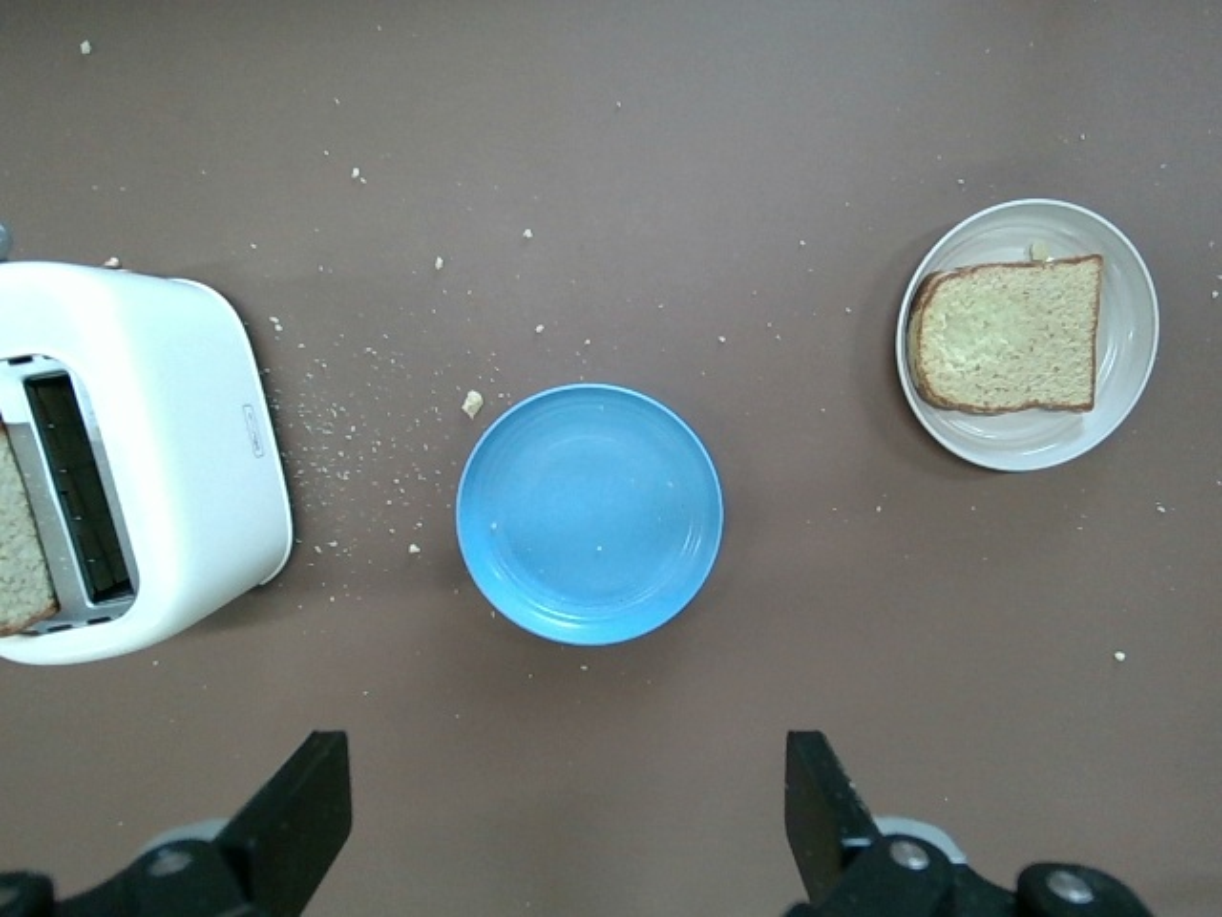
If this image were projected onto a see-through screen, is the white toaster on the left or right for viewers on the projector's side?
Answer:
left
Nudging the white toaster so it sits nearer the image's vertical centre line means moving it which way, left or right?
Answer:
right
